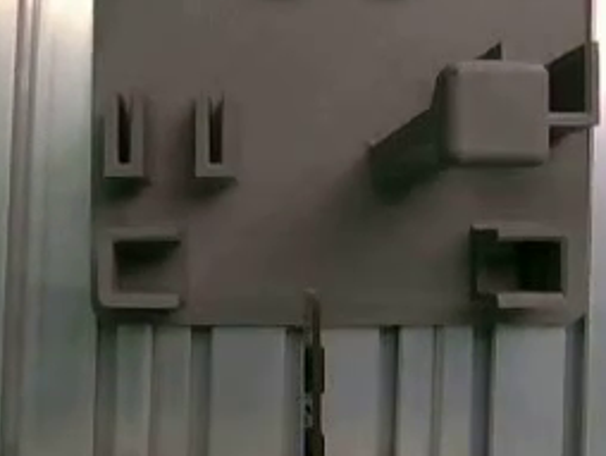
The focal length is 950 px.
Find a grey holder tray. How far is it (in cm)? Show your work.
Location: (344, 51)
Endpoints: (96, 64), (595, 64)
Apparent size = 595 - 96 = 499 px
Actual size: about 19.9 cm
Distance = focal length * actual size / apparent size = 950 * 19.9 / 499 = 37.9 cm
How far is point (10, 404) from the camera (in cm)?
39.4
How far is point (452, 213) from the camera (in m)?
0.395
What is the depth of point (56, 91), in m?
0.398
